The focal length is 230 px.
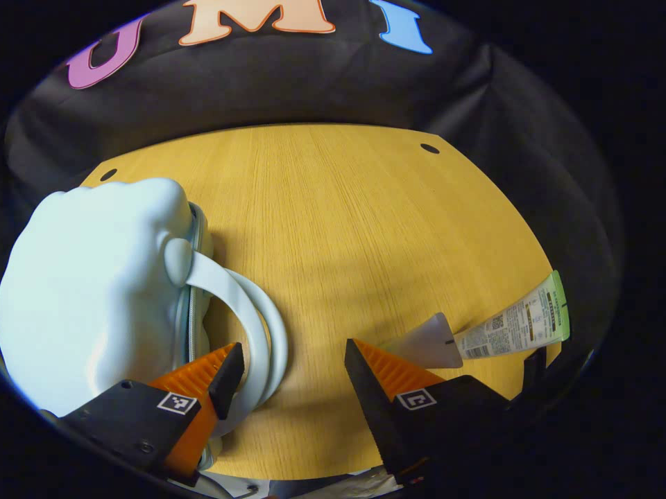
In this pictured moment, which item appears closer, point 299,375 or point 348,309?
point 299,375

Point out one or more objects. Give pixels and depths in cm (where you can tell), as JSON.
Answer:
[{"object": "tube", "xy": [513, 326]}, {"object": "table", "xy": [347, 229], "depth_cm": 28.6}, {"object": "handle", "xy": [257, 333], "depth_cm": 13.9}]

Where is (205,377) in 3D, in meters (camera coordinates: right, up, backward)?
(-0.062, -0.077, -0.083)

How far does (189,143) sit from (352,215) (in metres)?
0.453

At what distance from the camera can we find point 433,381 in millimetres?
86

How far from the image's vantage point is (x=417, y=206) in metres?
0.334

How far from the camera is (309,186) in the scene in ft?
1.083

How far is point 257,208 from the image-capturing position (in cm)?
29.1

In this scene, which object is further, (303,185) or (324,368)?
(303,185)

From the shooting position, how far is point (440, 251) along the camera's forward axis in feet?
0.936

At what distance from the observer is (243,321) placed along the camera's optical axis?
13.7 cm

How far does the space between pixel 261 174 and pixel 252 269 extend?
0.204 m

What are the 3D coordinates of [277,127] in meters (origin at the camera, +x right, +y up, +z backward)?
(-0.121, 0.347, -0.465)

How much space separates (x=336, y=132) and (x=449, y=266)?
0.424 meters

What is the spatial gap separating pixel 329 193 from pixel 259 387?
0.961ft

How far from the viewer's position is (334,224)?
0.288 meters

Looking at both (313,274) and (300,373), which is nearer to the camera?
(300,373)

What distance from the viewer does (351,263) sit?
25.6 centimetres
